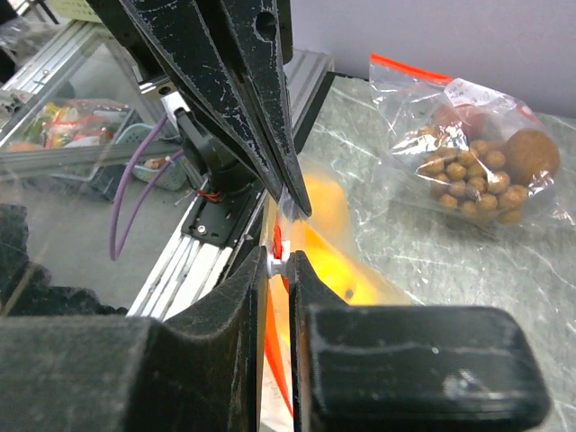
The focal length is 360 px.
Can you tell how far pixel [40, 281] is from the camera?
Answer: 47.9 cm
How far from the camera would you say pixel [190, 215] is?
Answer: 48.5 cm
Need depth of pixel [237, 65] from the camera.
Answer: 12.7 cm
What's the depth of pixel [184, 348] in this frame?
Answer: 4.3 cm
In the actual world, pixel [157, 192] is how far from pixel [190, 215]?
Answer: 8.1 cm
Which is nearest the camera out of pixel [258, 160] and pixel [218, 324]?
Answer: Pixel [218, 324]
How far does the camera sit from pixel [157, 192]?
Answer: 52.5 cm
